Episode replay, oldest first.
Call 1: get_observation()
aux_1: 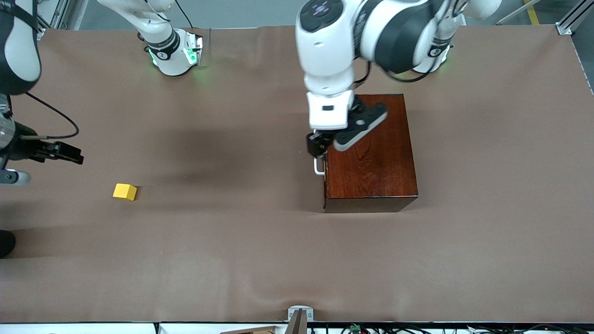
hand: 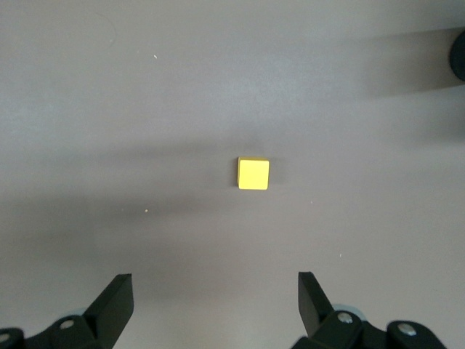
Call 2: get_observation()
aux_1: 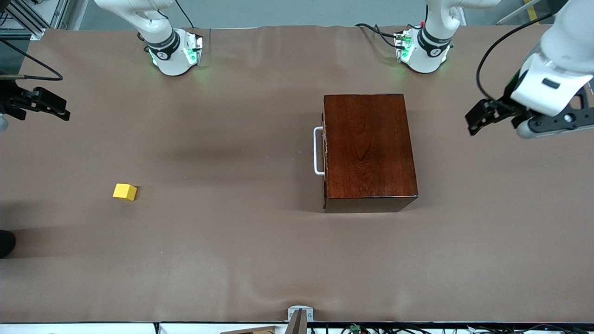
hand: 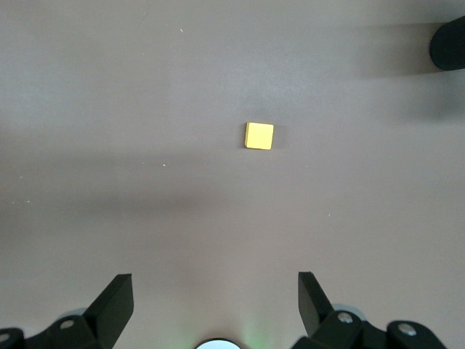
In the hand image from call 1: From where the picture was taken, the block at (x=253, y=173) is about 0.48 m away.
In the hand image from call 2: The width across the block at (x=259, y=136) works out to 0.06 m.
